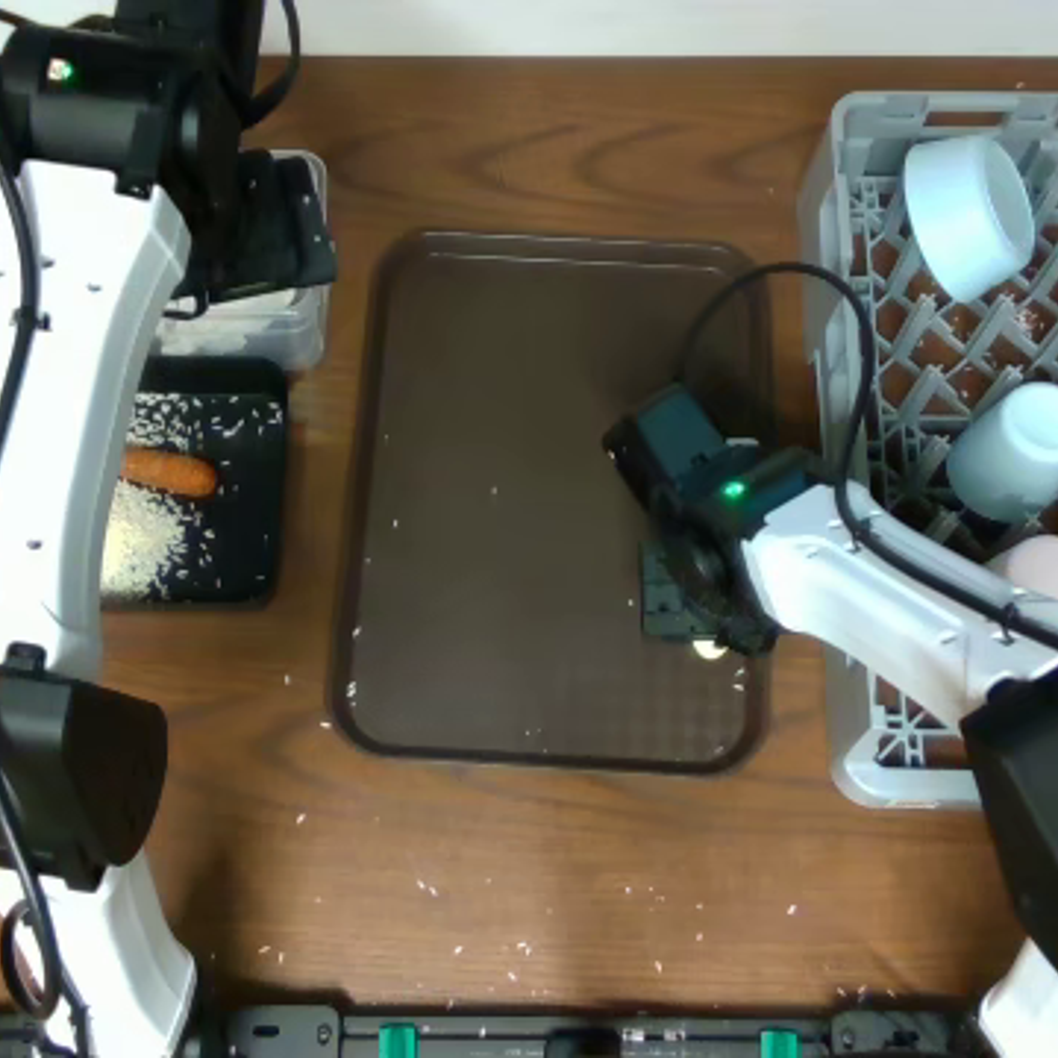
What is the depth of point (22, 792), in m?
0.46
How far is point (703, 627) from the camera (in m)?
0.83
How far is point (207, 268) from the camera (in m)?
0.64
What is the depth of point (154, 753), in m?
0.53
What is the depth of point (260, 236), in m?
0.67
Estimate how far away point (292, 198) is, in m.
0.69
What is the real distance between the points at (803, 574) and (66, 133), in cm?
35.5
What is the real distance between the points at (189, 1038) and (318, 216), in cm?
43.3
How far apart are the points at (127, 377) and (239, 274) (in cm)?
18.3
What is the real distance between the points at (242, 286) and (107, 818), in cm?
29.2
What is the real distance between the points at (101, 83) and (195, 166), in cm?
4.3
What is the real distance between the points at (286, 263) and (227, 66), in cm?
12.0
